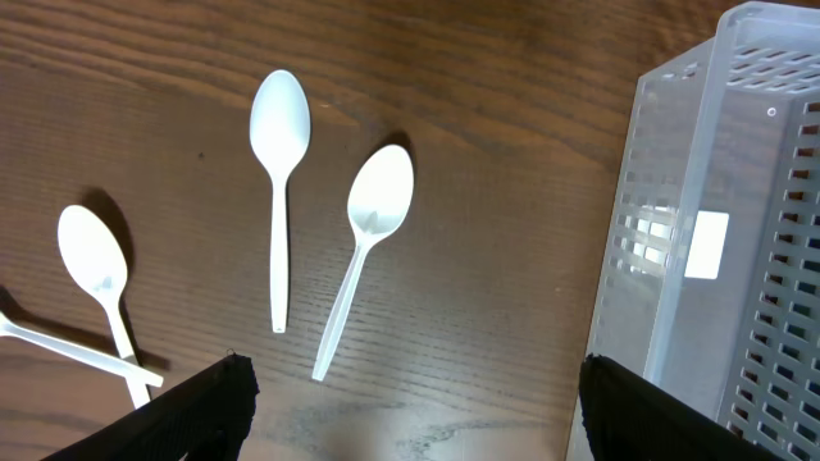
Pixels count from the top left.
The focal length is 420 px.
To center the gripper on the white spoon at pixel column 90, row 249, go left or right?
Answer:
left
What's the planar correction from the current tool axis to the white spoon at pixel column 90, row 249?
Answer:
left by 20.3 centimetres; down by 5.2 centimetres
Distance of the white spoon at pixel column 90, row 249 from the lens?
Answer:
25.9 centimetres
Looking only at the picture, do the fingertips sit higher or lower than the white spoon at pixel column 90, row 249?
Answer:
lower
